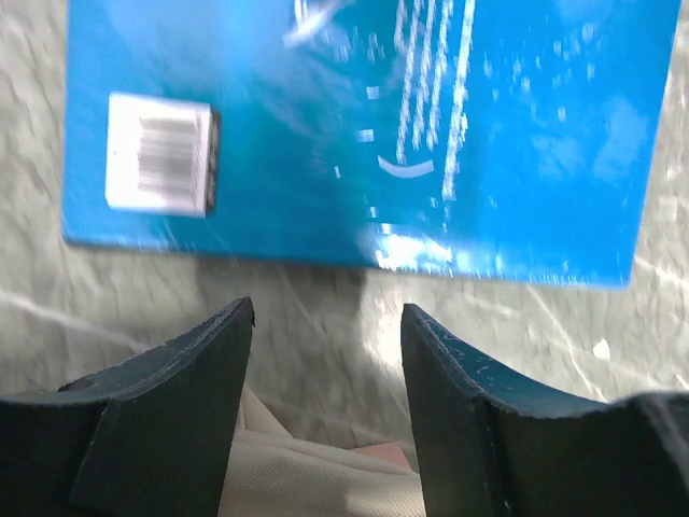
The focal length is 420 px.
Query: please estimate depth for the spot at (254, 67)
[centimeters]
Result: 13.9 cm.
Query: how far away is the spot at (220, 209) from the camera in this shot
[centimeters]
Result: The depth is 14.4 cm.
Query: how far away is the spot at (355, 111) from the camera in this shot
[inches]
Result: 5.8 in or so.
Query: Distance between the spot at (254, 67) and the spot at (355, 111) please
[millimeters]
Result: 37 mm
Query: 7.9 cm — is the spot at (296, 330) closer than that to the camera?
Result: no
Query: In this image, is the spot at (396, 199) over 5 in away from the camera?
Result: yes
